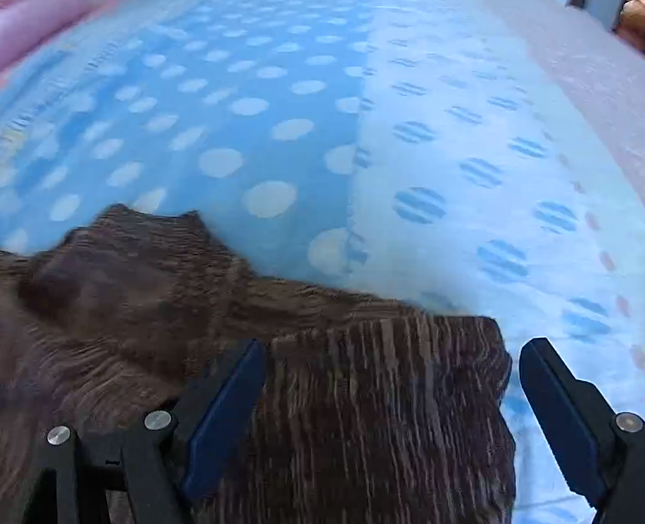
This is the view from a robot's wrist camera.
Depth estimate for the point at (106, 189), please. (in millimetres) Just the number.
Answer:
229
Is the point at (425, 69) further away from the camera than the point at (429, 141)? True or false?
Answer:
True
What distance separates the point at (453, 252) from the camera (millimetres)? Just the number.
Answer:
186
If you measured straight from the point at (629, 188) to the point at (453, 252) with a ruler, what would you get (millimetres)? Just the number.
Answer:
165
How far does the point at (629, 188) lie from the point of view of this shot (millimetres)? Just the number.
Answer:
209
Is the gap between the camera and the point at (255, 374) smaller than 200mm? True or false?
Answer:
True
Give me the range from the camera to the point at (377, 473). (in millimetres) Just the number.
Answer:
113
